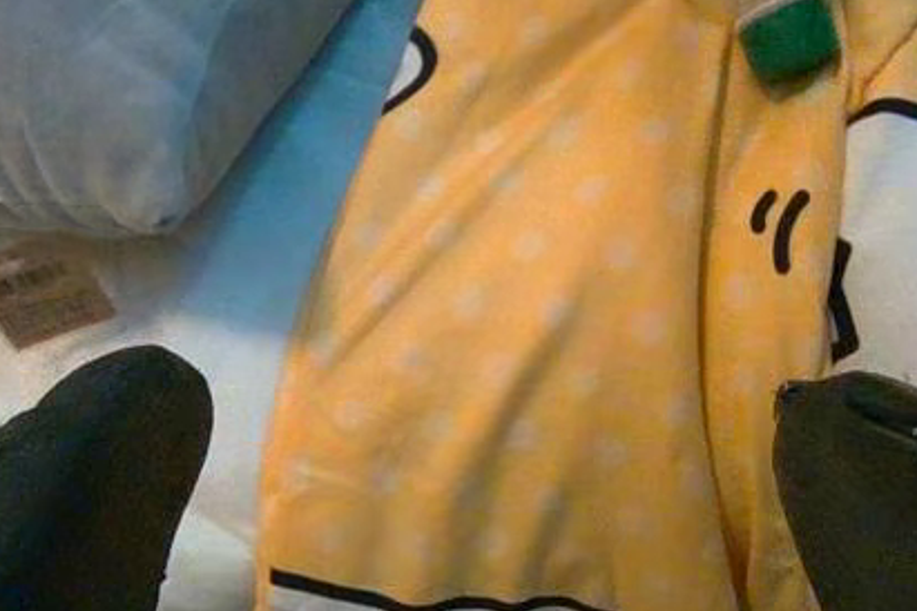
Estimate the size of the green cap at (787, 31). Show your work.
True size ≈ 2.9 cm
Edge pixels: (775, 0), (808, 82)
Size in the image = sqrt((808 - 775)^2 + (82 - 0)^2) = 88 px
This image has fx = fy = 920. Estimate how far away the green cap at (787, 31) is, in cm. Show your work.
Distance from the camera = focal length * true size / size in the image = 920 * 2.9 / 88 = 30.3 cm
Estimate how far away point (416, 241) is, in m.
0.312
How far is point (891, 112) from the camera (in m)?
0.273
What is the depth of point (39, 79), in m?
0.268
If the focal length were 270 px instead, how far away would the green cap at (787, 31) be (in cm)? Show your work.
Distance from the camera = focal length * true size / size in the image = 270 * 2.9 / 88 = 8.9 cm
